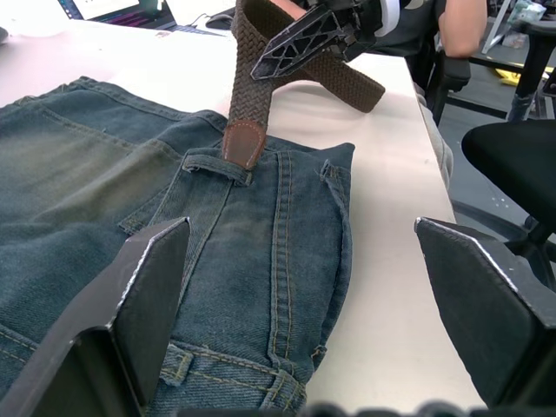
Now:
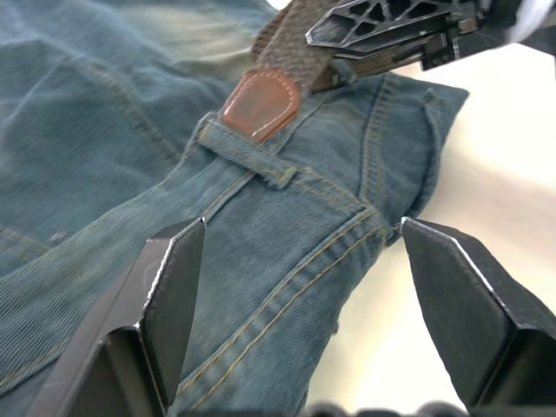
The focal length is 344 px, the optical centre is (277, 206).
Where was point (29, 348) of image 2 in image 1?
out of view
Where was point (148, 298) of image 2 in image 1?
on the gripper
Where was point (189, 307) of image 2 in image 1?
on the gripper
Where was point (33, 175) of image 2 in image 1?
out of view
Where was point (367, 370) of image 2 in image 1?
out of view
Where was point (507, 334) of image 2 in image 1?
on the gripper
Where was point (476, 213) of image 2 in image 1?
[388, 279]
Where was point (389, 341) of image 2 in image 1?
out of view
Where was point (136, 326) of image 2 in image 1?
on the gripper
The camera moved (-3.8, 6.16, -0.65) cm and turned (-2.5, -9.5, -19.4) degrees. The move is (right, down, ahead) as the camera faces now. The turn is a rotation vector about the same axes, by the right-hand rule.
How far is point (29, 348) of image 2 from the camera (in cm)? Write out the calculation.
Match in image 1: out of view, so can't triangulate
Depth by eye ≈ 11.9 cm
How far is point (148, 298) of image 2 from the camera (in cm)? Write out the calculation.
Match in image 1: it moves with the camera, so can't triangulate
Depth by eye ≈ 6.3 cm
